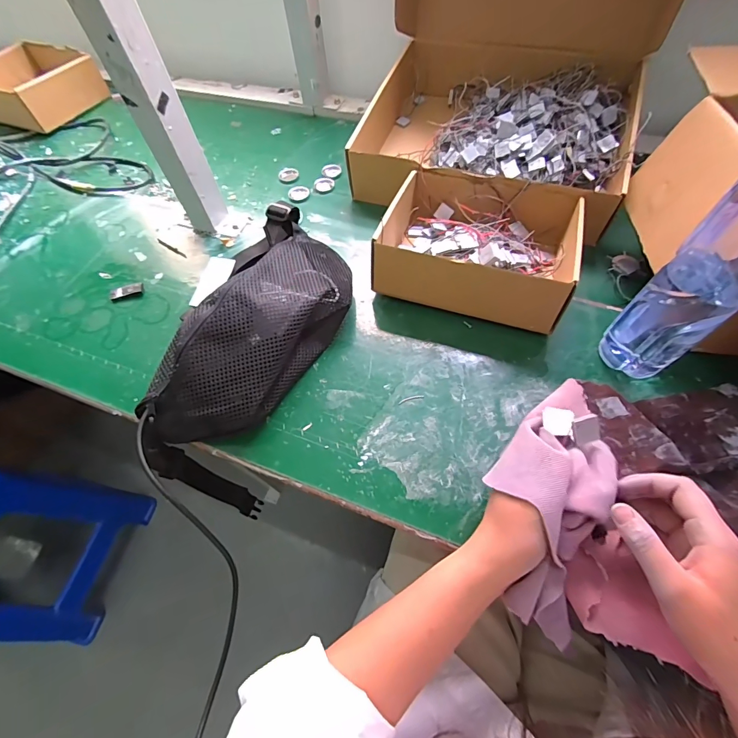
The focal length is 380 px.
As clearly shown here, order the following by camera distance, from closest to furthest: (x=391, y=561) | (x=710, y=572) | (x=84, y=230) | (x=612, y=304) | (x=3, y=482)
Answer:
1. (x=710, y=572)
2. (x=612, y=304)
3. (x=391, y=561)
4. (x=84, y=230)
5. (x=3, y=482)

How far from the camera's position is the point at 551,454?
0.902 feet

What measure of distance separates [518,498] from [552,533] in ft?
0.097

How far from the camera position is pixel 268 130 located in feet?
2.273

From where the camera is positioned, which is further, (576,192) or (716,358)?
(576,192)

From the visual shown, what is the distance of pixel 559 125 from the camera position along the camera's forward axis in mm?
523

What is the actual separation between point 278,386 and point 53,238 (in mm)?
472

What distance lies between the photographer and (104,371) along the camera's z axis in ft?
1.405

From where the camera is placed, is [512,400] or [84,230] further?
[84,230]

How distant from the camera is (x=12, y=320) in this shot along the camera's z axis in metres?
0.481

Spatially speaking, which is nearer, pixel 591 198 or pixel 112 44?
pixel 112 44

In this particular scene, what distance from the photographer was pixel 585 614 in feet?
0.925

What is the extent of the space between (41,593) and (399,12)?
5.645ft

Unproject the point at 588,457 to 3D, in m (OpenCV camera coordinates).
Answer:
(0.166, 0.067, 0.287)

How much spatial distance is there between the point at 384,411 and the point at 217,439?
0.164 m

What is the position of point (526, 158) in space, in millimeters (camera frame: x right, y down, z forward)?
(217, -291, 525)

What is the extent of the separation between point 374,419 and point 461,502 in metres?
0.110

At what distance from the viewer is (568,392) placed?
1.203 ft

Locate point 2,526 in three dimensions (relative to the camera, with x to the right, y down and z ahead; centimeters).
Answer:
(-108.7, 46.6, 112.7)

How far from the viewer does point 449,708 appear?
0.338 m

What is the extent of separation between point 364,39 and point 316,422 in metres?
0.698

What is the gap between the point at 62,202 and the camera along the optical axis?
599 millimetres

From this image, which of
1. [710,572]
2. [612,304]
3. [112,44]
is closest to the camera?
[710,572]
